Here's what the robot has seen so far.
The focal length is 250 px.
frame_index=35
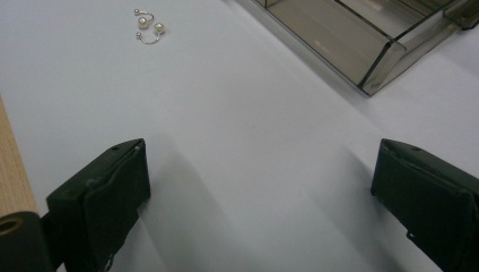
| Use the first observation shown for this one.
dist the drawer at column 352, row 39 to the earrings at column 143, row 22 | 4 inches |
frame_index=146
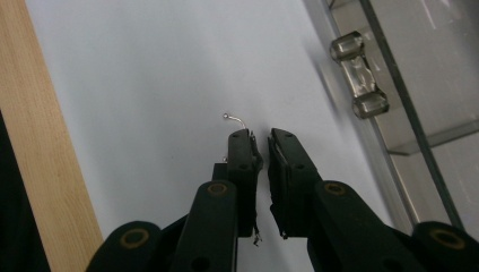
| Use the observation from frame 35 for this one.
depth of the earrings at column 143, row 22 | 5 inches |
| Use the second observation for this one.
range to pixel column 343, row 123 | 4 inches |
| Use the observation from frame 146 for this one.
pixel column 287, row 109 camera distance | 5 inches |
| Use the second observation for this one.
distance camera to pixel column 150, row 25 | 5 inches |
